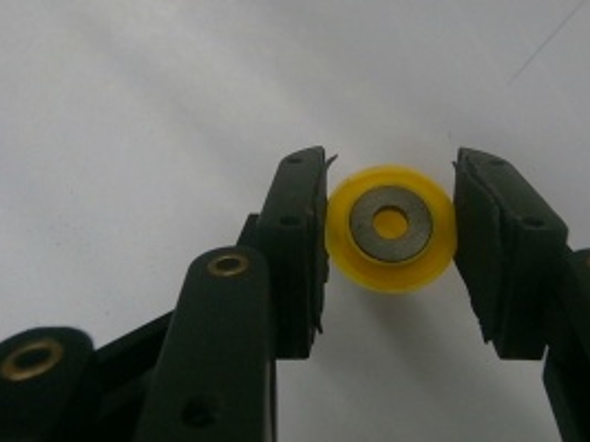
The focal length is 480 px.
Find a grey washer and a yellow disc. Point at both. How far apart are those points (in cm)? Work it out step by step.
Grey washer: pixel (387, 197), depth ≈ 9.0 cm
Yellow disc: pixel (390, 230), depth ≈ 9.1 cm
Gap in the image plane ≈ 0.6 cm
Depth gap = 9.1 − 9.0 = 0.1 cm
Straight-line distance = √(gap in the image plane² + depth gap²) = √(0.6² + 0.1²) = 0.6 cm
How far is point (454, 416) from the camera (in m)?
0.116
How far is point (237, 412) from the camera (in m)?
0.047
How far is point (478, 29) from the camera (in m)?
0.170
